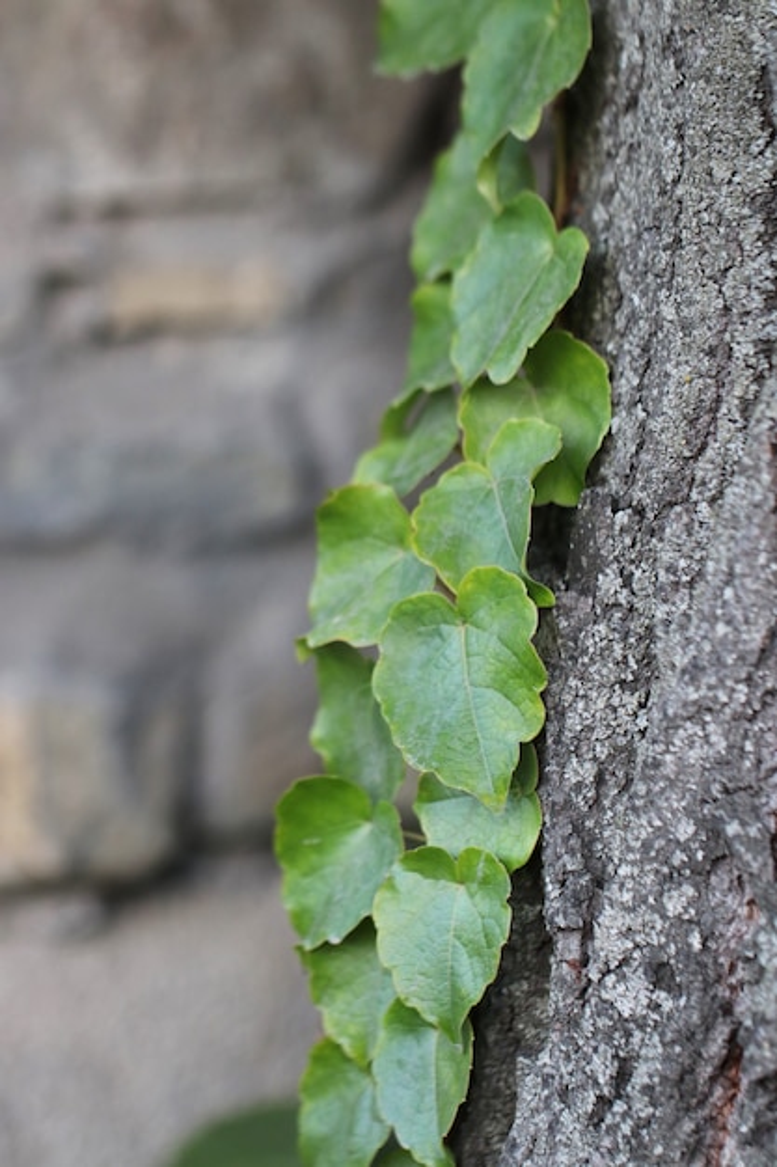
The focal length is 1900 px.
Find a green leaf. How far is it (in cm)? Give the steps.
Pixel: (464, 681)
Opposite edges: (461, 789), (472, 571)
Span in pixels = sqrt((472 - 461)**2 + (789 - 571)**2) = 218 px
True span ~ 5.5 cm
Distance = focal length * true span / span in pixels = 1900 * 5.5 / 218 = 47.9 cm
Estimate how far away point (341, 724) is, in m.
0.53
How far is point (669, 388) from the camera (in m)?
0.47
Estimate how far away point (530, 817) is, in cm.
48.3
